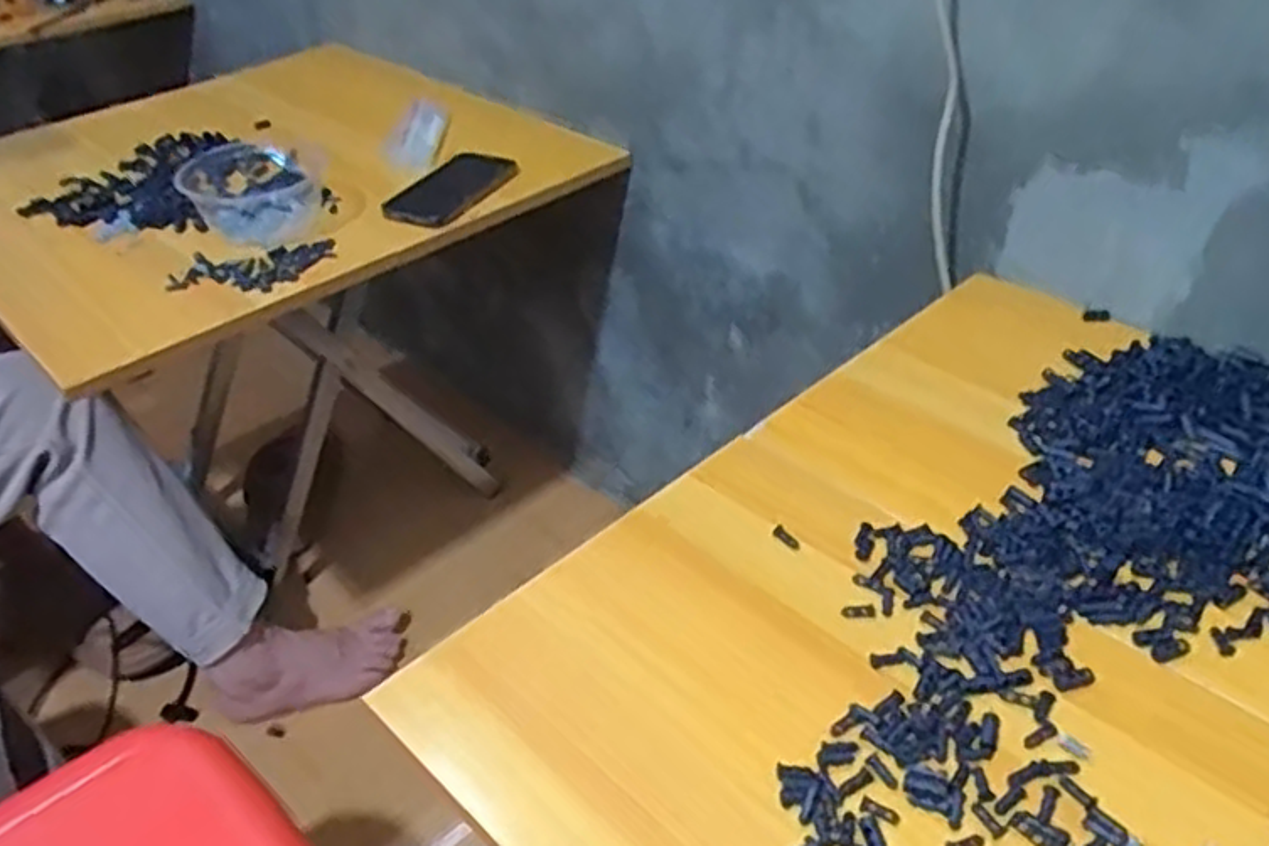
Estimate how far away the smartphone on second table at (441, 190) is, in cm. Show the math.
Opposite edges: (402, 222), (502, 157)
Physical size ≈ 11.9 cm
Size in pixels = √((502 - 402)² + (222 - 157)²) = 119 px
Focal length ≈ 980 px
Distance from the camera = focal length × physical size / size in pixels = 980 × 11.9 / 119 = 98.0 cm
